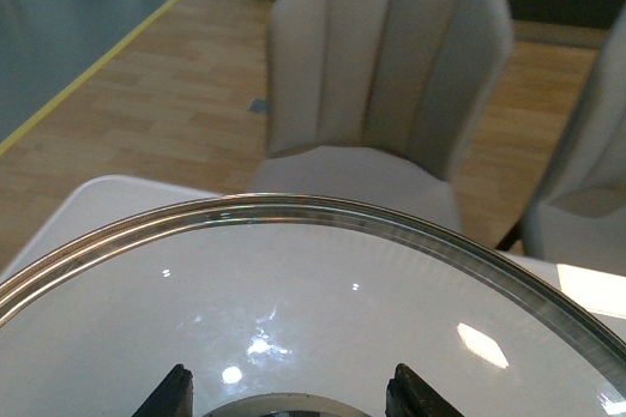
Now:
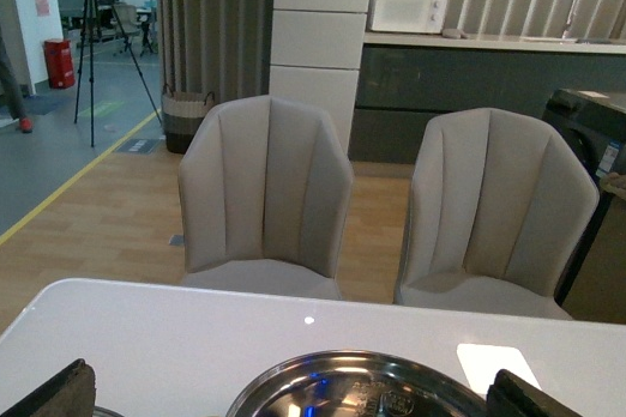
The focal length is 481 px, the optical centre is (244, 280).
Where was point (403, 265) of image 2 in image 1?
[547, 175]
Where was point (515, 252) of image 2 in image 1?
out of view
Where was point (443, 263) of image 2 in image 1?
[603, 176]
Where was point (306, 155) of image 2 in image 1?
[445, 8]
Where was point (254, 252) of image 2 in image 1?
[352, 137]
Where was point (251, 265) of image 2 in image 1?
[345, 154]
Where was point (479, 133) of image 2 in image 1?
out of view
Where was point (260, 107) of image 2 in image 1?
out of view
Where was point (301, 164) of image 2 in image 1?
[435, 22]
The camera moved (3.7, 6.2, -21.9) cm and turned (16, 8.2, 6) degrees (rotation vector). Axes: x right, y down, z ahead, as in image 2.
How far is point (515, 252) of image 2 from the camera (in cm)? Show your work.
In image 1: out of view, so can't triangulate
Depth ≈ 135.5 cm
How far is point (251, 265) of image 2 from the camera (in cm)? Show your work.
In image 1: (345, 154)
Lens distortion: small
Without the rotation = (345, 154) rotated by (-16, -8.2, -6) degrees = (266, 286)
Parallax in y = 286 - 265 = 21 px
Pixels from centre = 286 - 280 = 6 px
Depth = (focal length · move down - pixels from centre · move ahead) / parallax = (481 · 6.2 - 6 · (-21.9)) / 21 = (2982.2 - (-131.4)) / 21 = 3113.6 / 21 = 148.3 cm
